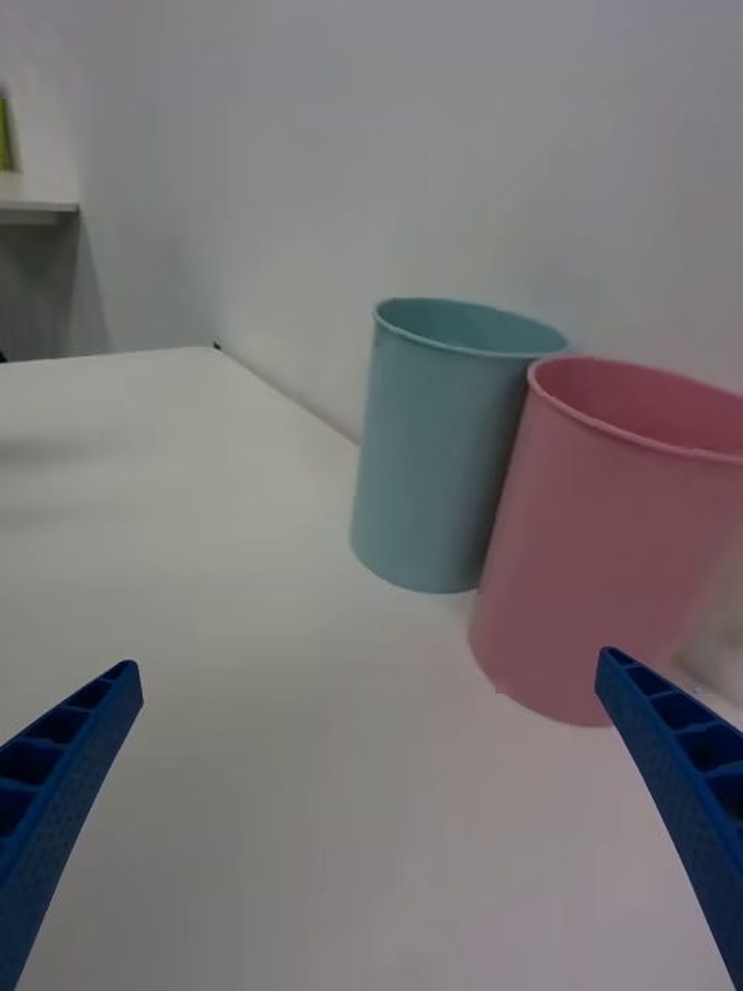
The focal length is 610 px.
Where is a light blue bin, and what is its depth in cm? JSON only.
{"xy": [441, 451], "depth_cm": 47.6}
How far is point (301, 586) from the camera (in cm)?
52.2
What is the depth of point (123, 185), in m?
1.141
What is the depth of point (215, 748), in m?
0.377
